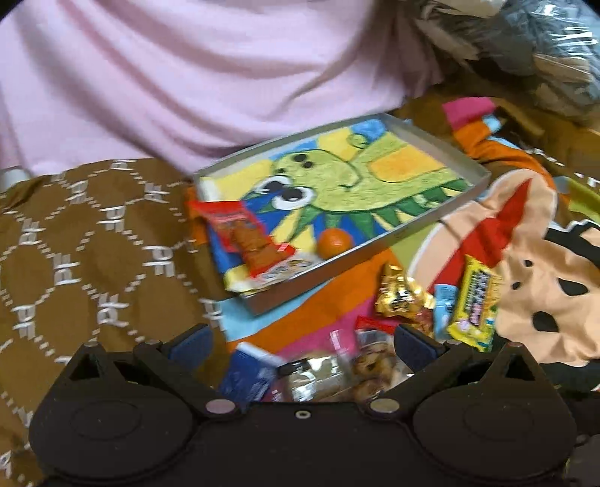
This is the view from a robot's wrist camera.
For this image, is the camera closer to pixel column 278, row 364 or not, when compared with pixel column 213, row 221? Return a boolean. true
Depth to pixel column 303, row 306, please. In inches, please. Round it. 11
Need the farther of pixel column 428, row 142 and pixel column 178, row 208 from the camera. pixel column 428, row 142
